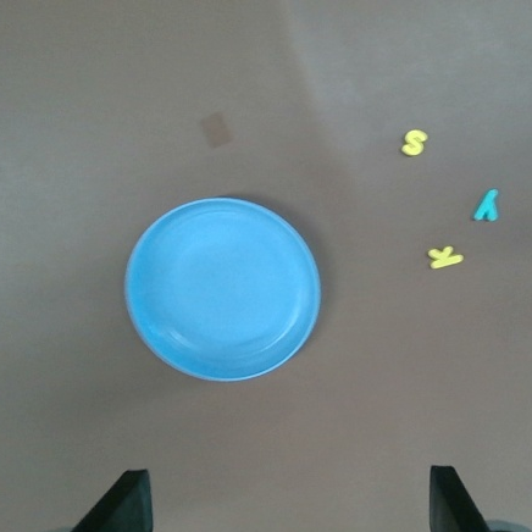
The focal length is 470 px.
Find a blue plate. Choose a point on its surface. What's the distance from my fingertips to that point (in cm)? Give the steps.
Where the fingertips would meet: pixel (292, 476), depth ≈ 16.4 cm
Blue plate: pixel (225, 289), depth ≈ 51.0 cm
Ahead = object depth - fingertip depth = 51.0 - 16.4 = 34.6 cm
Right of the fingertips ≈ -9.4 cm
Down from the fingertips ≈ -7.1 cm
Total distance = √(ahead² + right² + down²) = √(34.6² + (-9.4)² + (-7.1)²) = 36.6 cm
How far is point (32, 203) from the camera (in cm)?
47.3
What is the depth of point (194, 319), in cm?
51.6
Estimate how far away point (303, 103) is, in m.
0.464
